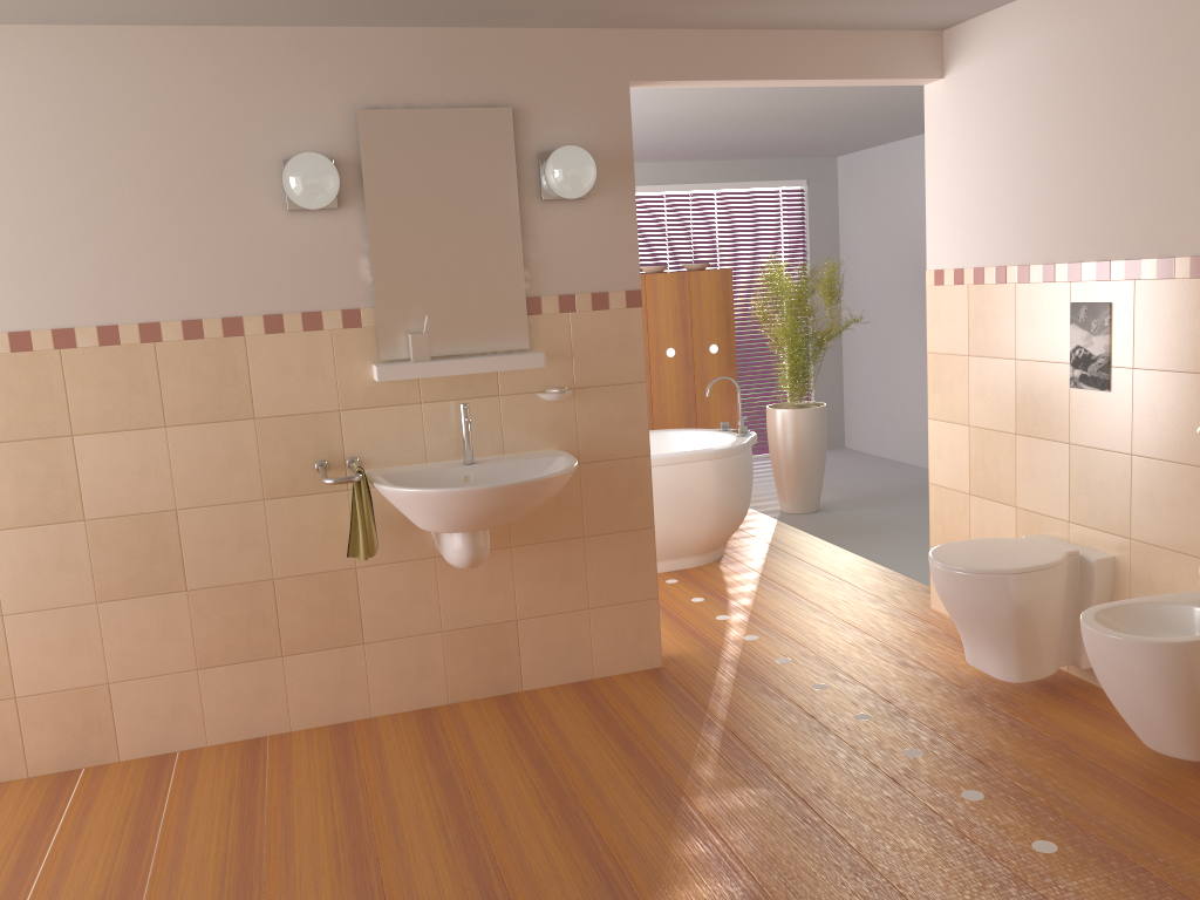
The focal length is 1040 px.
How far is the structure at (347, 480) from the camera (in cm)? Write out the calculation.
Edges: (319, 474), (361, 470)
True size ≈ 13.5 cm
Size in pixels = sqrt((361 - 319)^2 + (474 - 470)^2) = 42 px
Distance = focal length * true size / size in pixels = 1040 * 13.5 / 42 = 334.3 cm
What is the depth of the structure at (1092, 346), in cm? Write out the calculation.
Edges: (1091, 302), (1090, 389)
True size ≈ 27.7 cm
Size in pixels = sqrt((1091 - 1090)^2 + (389 - 302)^2) = 87 px
Distance = focal length * true size / size in pixels = 1040 * 27.7 / 87 = 331.1 cm
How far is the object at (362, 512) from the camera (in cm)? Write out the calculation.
Edges: (363, 468), (356, 558)
True size ≈ 28.7 cm
Size in pixels = sqrt((363 - 356)^2 + (558 - 468)^2) = 90 px
Distance = focal length * true size / size in pixels = 1040 * 28.7 / 90 = 331.6 cm
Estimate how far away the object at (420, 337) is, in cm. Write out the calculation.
Edges: (424, 315), (426, 361)
True size ≈ 14.9 cm
Size in pixels = sqrt((426 - 424)^2 + (361 - 315)^2) = 46 px
Distance = focal length * true size / size in pixels = 1040 * 14.9 / 46 = 336.9 cm
